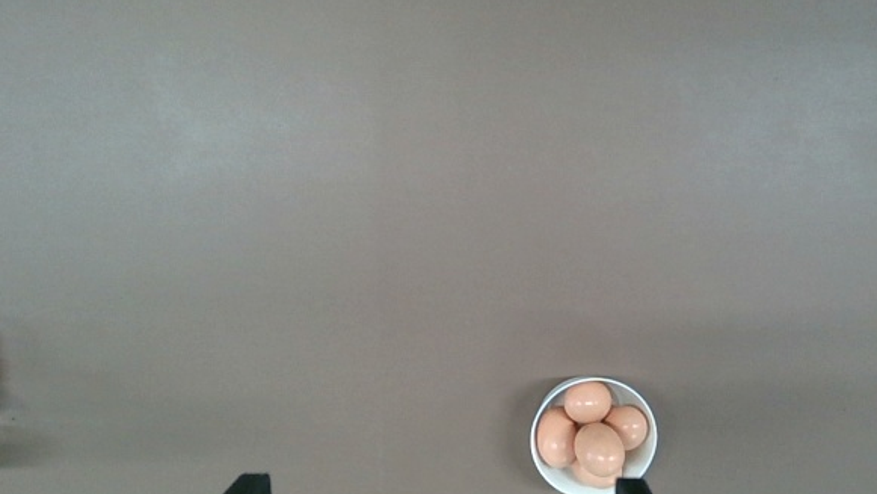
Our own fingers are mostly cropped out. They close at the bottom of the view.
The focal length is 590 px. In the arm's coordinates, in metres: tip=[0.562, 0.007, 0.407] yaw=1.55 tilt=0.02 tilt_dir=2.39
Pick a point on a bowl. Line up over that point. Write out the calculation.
Bowl: pixel (559, 478)
Where the gripper would land: (466, 296)
Offset right in the picture ≈ 0.086 m
Offset up in the picture ≈ -0.169 m
Picture right, in the arm's axes = (cos(yaw), sin(yaw)) = (cos(1.55), sin(1.55)) = (0.021, 1.000)
Picture up, in the arm's axes = (-sin(yaw), cos(yaw)) = (-1.000, 0.021)
Move = offset right × picture right + offset up × picture up = 0.086 × (0.021, 1.000) + (-0.169) × (-1.000, 0.021) = (0.171, 0.082) m
Target = tip + move = (0.562, 0.007) + (0.171, 0.082) = (0.733, 0.089) m
Length of the move = √(0.171² + 0.082²) = 0.190 m
Lined up to begin with (within 0.02 m)? 0.190 ≥ 0.02, so no
